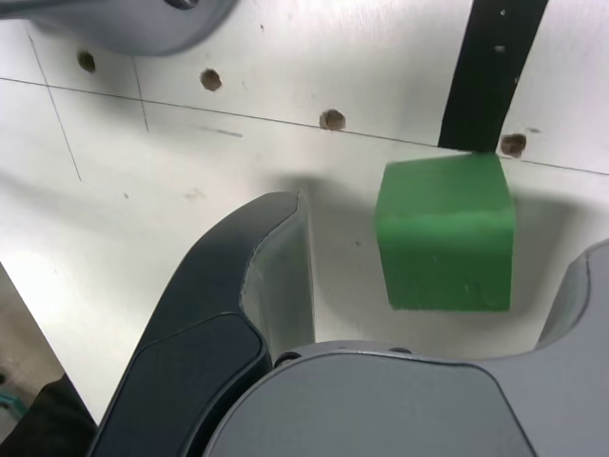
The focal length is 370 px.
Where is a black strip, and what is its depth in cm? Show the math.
Position in the image: (501, 26)
Edges: (457, 64), (516, 79)
Span in the image = sqrt((516 - 457)^2 + (79 - 64)^2) = 61 px
Real span ≈ 1.9 cm
Distance = focal length * real span / span in the image = 370 * 1.9 / 61 = 11.5 cm
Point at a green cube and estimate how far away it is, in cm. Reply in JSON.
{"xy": [444, 209], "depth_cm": 11.0}
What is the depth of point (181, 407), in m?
0.060
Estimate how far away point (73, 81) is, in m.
0.165
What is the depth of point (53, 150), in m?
0.193
